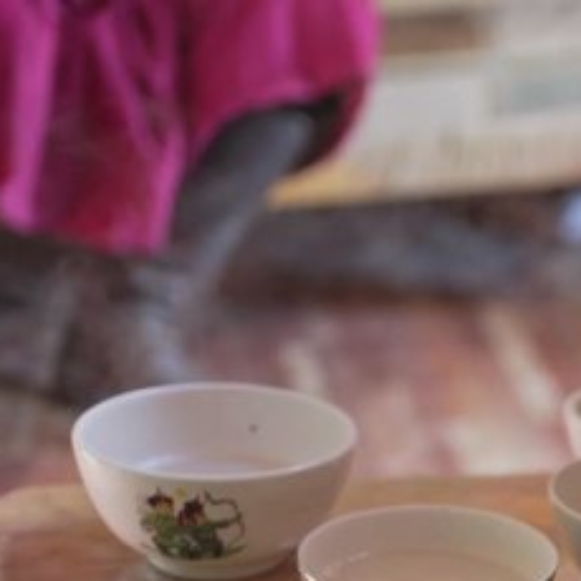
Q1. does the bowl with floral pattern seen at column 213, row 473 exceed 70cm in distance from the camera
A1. yes

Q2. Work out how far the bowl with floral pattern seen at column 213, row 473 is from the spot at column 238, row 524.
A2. 9cm

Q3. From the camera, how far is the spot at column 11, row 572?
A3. 145cm

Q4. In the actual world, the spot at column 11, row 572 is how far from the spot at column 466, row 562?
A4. 23cm

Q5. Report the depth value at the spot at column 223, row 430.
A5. 154cm

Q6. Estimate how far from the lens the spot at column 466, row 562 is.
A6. 143cm

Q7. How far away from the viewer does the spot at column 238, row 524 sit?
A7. 141cm

